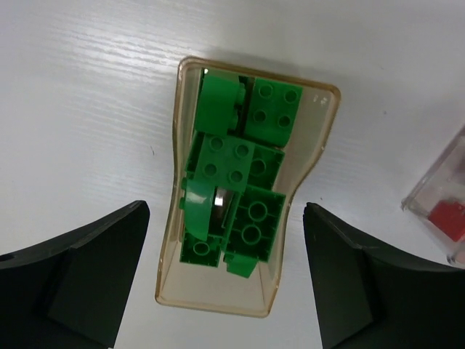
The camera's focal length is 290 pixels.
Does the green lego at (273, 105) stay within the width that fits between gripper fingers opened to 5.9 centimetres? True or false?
True.
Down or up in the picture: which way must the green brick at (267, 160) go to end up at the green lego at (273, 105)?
Up.
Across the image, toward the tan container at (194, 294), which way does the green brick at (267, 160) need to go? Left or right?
Left.
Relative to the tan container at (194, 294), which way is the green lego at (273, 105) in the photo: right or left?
Right.
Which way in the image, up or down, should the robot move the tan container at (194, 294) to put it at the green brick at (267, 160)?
Up.
